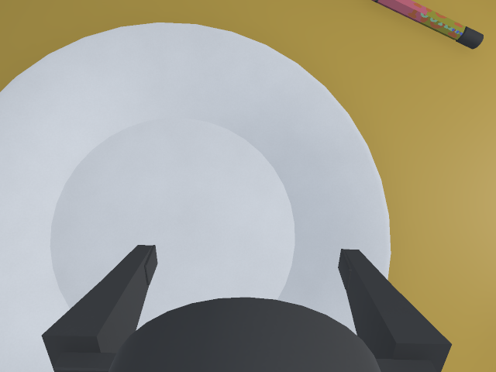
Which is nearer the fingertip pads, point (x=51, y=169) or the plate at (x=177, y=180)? The plate at (x=177, y=180).
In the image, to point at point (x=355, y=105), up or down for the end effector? Up.
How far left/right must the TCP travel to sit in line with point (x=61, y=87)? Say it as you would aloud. One hundred two millimetres to the left.
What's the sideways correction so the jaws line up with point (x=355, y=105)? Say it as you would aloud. Sixty-six millimetres to the right.
